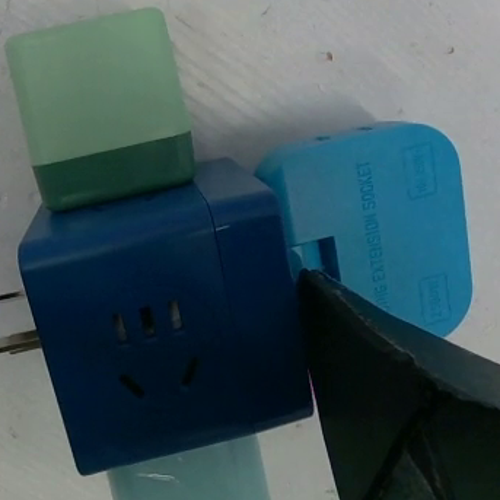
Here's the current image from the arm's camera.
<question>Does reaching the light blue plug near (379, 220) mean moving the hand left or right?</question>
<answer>Hmm, right.</answer>
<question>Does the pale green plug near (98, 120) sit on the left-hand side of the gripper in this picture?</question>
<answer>Yes.</answer>
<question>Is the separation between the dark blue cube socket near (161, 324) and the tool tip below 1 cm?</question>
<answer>No.</answer>
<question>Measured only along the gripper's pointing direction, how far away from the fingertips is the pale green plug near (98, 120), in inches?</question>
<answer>Close to 0.9 in.</answer>
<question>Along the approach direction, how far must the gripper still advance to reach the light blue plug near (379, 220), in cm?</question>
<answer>About 1.4 cm, forward only.</answer>
